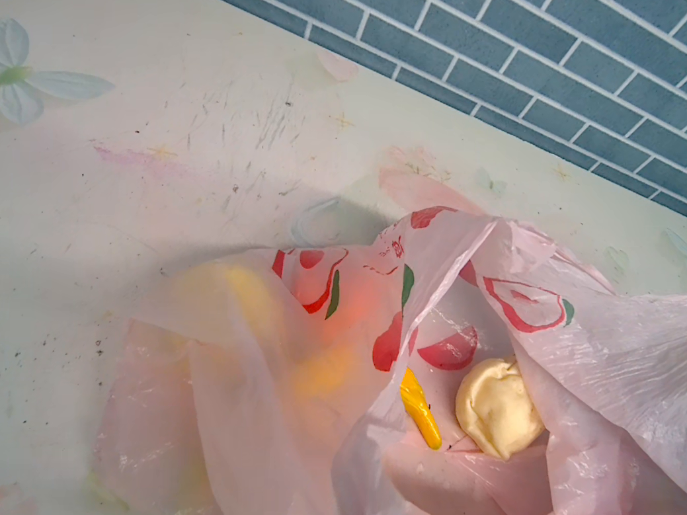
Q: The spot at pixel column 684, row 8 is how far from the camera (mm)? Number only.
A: 515
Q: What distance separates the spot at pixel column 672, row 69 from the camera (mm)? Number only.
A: 566
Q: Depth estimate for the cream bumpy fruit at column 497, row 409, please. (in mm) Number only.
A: 303
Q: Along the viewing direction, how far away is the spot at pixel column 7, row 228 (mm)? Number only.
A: 322
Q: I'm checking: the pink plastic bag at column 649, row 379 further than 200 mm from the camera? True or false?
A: True
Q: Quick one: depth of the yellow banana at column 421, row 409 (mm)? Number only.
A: 311
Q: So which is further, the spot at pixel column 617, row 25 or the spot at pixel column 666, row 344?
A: spot at pixel column 617, row 25
